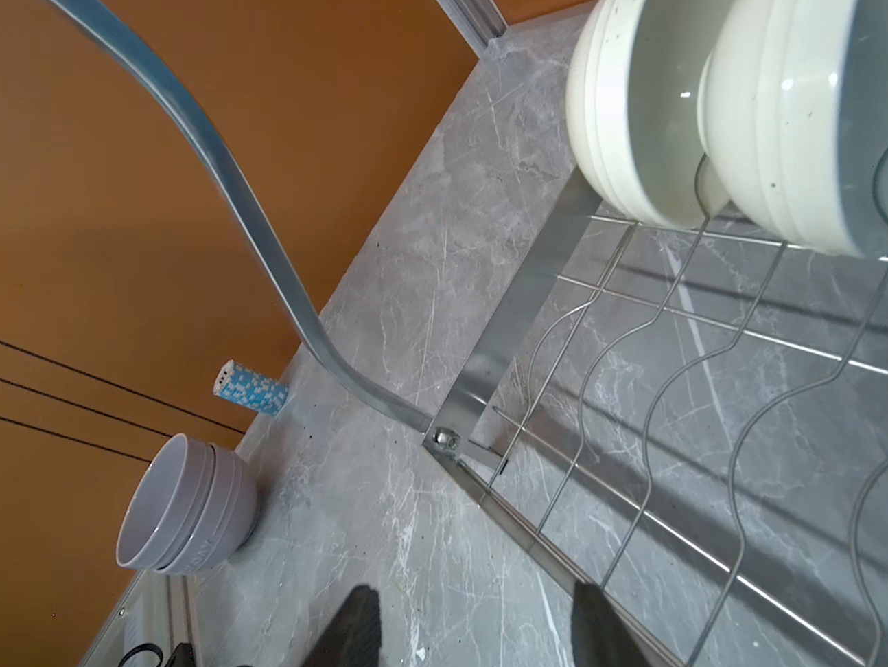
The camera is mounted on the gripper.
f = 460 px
What side-to-side motion aligns the claw with the cream-white bowl at pixel (840, 39)? Use a full sentence. -> The lateral move that lines the hand up with the cream-white bowl at pixel (840, 39) is 96 mm right.
Distance the end effector must still advance to come level with the cream-white bowl at pixel (840, 39)? Use a full sentence. -> The remaining forward travel before the fingers are even with the cream-white bowl at pixel (840, 39) is 82 mm.
As seen by the hand camera, should the hand move up or down to line up on the cream-white bowl at pixel (840, 39)? Use a full sentence. -> For pointing at the cream-white bowl at pixel (840, 39), the required shift in the wrist image is up.
